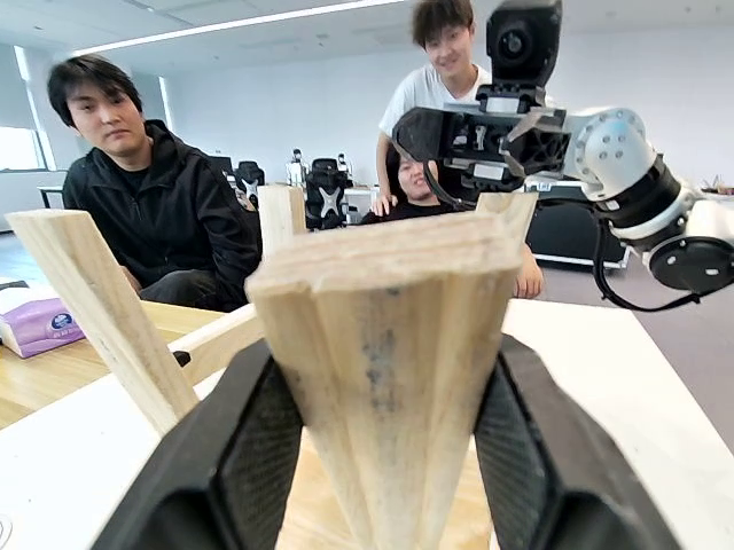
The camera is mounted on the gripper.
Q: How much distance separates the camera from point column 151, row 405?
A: About 19.7 centimetres
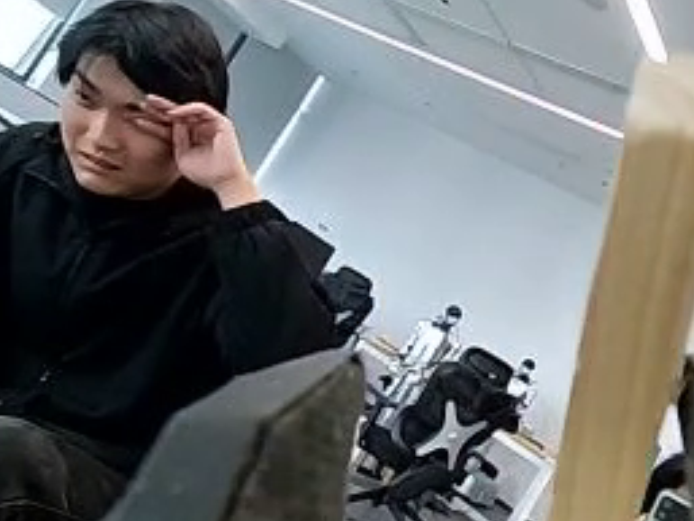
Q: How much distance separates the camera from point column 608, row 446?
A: About 9.3 centimetres
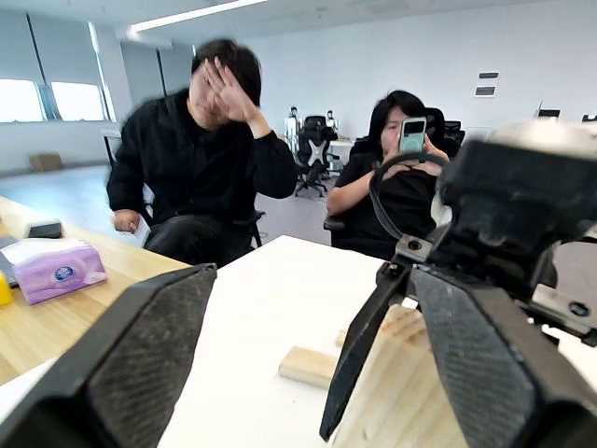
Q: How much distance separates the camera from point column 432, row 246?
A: About 15.0 centimetres
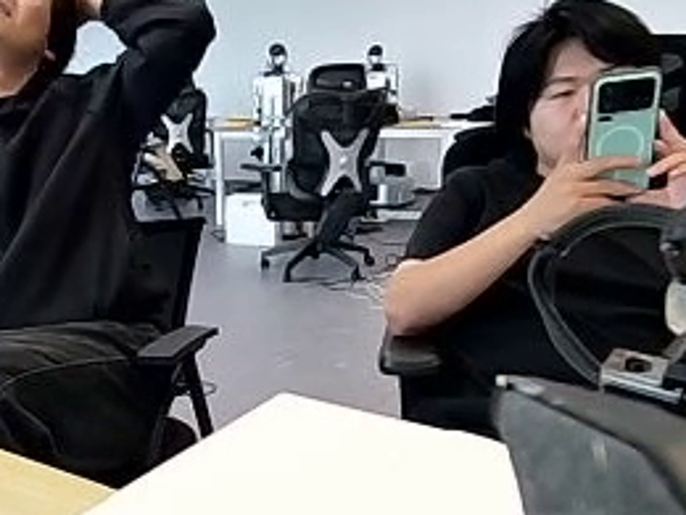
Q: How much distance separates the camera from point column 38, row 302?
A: About 96.3 centimetres
